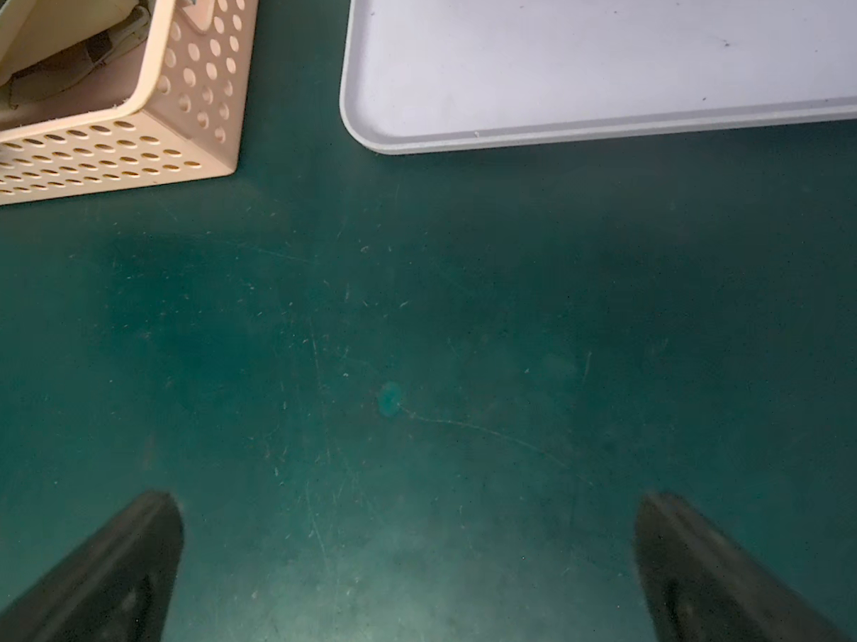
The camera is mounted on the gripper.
The gap between the jaw tips and the perforated pink basket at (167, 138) is about 9 inches.
